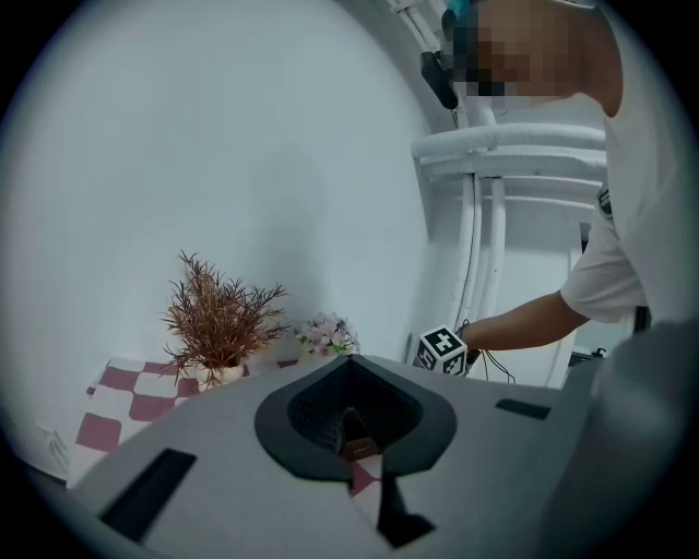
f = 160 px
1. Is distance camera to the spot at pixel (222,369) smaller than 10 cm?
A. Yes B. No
B
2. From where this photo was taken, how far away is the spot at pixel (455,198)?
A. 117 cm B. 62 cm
A
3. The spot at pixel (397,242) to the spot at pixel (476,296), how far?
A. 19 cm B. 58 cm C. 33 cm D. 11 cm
B
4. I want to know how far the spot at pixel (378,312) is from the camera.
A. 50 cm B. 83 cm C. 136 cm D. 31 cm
B
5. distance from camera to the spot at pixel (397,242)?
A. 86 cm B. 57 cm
A
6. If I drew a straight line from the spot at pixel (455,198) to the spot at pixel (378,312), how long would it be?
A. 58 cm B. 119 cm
B
